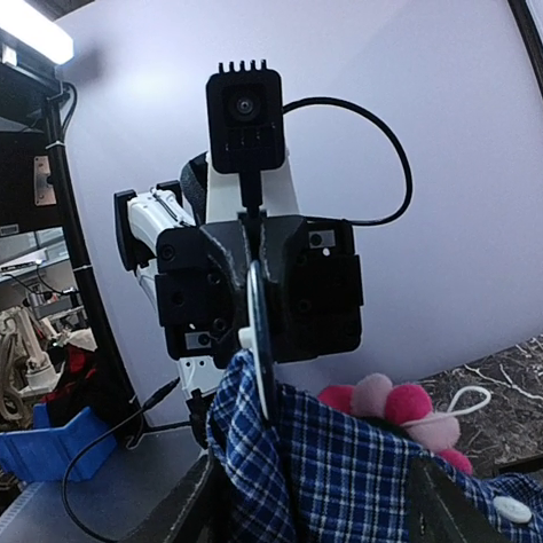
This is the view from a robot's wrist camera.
<question>Aligning with the cloth at (343,498). Lateral correction? Vertical correction in centimeters? Reply in plain English.</question>
<answer>Slide 0.6 cm right and 0.0 cm down.</answer>
